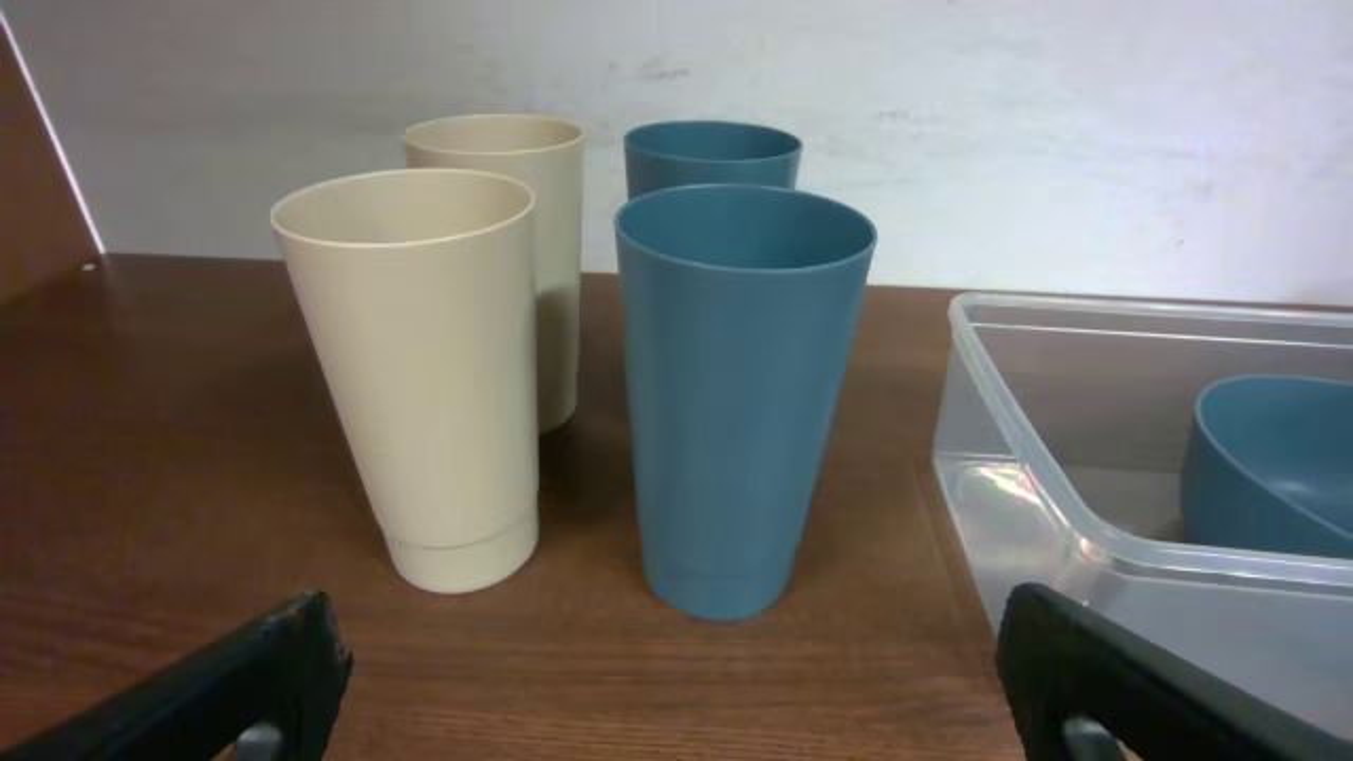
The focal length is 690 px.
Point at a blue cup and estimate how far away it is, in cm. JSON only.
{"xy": [711, 351], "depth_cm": 21.8}
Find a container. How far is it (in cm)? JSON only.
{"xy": [1083, 373], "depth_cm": 36.4}
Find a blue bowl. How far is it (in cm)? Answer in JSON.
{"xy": [1271, 453], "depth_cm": 35.7}
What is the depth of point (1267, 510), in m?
0.28
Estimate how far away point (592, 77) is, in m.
0.55
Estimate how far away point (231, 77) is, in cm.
55.8
